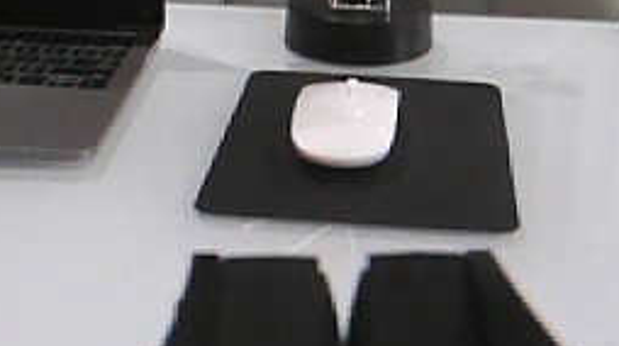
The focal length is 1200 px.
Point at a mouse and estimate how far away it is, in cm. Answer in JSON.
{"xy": [344, 120], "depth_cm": 65.8}
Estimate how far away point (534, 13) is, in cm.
99.8
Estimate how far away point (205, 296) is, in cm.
10.9
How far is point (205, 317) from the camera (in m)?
0.105
